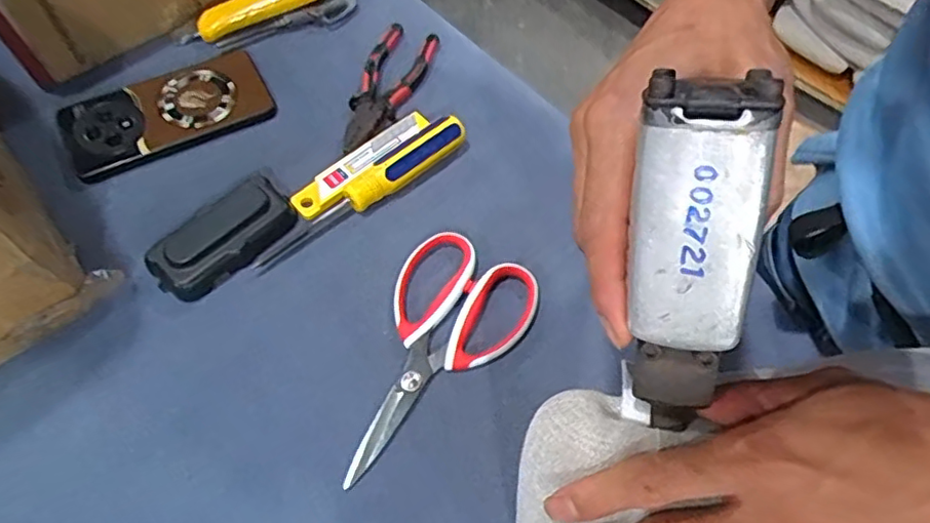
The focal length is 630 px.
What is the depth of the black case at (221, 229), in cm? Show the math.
Edge pixels: (159, 285), (285, 196)
Real span across the line of sight ≈ 11.5 cm
Apparent span = √((285 - 159)² + (285 - 196)²) = 154 px
Depth = focal length × real span / apparent span = 630 × 11.5 / 154 = 47.0 cm
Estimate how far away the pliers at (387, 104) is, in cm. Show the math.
Edge pixels: (429, 34), (358, 147)
Real span across the line of sight ≈ 11.8 cm
Apparent span = √((429 - 358)² + (147 - 34)²) = 133 px
Depth = focal length × real span / apparent span = 630 × 11.8 / 133 = 55.9 cm
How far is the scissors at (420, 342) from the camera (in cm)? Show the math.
Edge pixels: (346, 472), (538, 304)
Real span across the line of sight ≈ 17.9 cm
Apparent span = √((538 - 346)² + (472 - 304)²) = 255 px
Depth = focal length × real span / apparent span = 630 × 17.9 / 255 = 44.2 cm
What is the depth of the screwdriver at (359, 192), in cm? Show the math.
Edge pixels: (253, 264), (464, 125)
Real span across the line of sight ≈ 19.9 cm
Apparent span = √((464 - 253)² + (264 - 125)²) = 253 px
Depth = focal length × real span / apparent span = 630 × 19.9 / 253 = 49.6 cm
